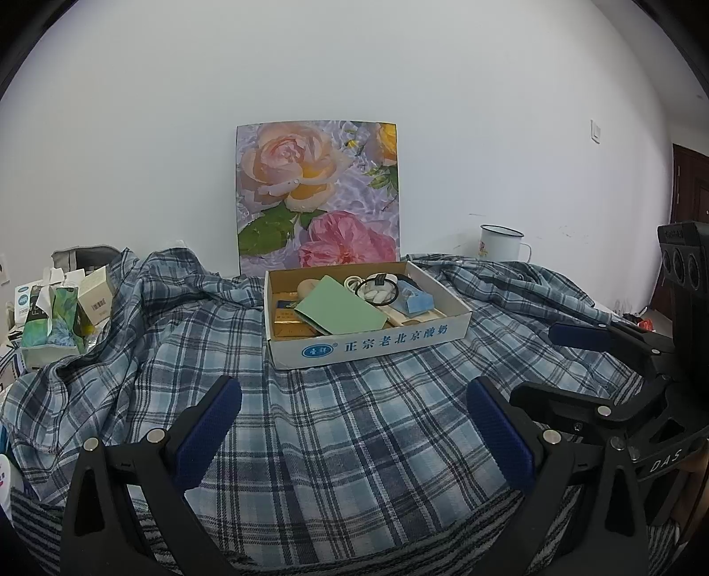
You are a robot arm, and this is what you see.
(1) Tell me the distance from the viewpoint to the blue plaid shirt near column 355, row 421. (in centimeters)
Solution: 21.4cm
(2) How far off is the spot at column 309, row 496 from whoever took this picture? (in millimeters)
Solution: 145mm
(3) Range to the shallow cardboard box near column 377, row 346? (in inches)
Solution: 11.2in
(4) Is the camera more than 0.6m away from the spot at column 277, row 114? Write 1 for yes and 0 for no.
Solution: 0
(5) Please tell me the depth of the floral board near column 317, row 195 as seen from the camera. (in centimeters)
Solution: 44.6cm
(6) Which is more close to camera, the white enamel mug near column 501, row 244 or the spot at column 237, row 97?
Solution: the spot at column 237, row 97
